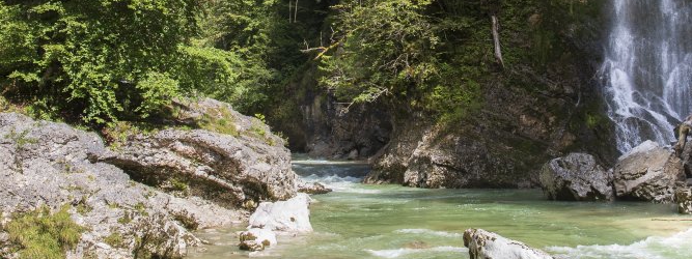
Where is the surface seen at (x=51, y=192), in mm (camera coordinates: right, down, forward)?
(-3804, 812, 9654)

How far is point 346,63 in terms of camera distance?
84.9ft

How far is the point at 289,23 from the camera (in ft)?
135

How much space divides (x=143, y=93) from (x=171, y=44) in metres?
1.43

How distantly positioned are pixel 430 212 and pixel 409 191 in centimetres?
530

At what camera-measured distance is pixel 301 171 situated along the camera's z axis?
27331 millimetres

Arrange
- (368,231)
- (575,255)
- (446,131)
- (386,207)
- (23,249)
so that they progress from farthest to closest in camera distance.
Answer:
(446,131) → (386,207) → (368,231) → (575,255) → (23,249)

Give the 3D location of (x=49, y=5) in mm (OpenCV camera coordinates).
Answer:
(-5745, -2405, 14477)

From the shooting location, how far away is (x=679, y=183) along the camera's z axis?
16.9 meters

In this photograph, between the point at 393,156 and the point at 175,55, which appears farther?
the point at 393,156

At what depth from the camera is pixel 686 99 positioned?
905 inches

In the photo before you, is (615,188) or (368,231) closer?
(368,231)

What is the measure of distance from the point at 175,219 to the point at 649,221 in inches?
352

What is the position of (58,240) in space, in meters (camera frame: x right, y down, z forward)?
(-3.50, 1.36, 9.09)

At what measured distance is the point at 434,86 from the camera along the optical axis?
24.3 m

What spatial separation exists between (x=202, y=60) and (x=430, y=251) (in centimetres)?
776

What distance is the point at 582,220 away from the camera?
14.8 metres

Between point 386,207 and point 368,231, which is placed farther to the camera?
point 386,207

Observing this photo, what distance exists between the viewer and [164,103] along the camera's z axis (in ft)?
50.6

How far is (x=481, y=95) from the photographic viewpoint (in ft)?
78.9

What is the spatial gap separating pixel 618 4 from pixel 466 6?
16.9ft

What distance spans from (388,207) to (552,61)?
1045cm

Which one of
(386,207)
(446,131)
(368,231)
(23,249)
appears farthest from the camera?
(446,131)
